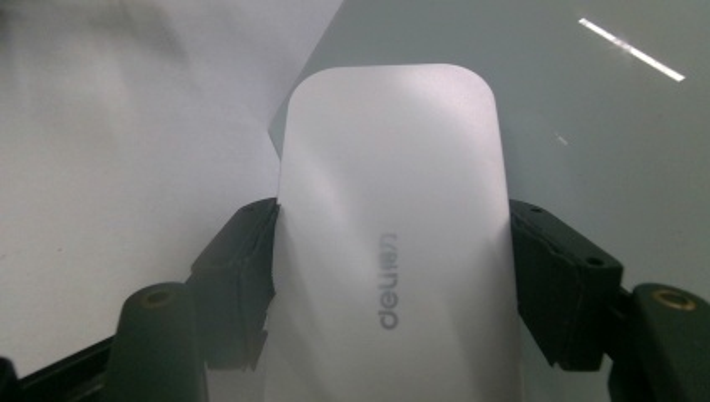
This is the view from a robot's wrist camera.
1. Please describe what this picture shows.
The picture shows a pale, smooth object with rounded corners positioned between the two dark jaws of a gripper.
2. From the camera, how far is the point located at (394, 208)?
8.3 cm.
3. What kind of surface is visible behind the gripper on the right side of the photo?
A smooth, glossy grey surface
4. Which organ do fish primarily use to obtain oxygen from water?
Gills
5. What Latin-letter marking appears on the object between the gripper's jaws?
The word "deli"
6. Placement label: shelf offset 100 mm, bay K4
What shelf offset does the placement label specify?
100 mm
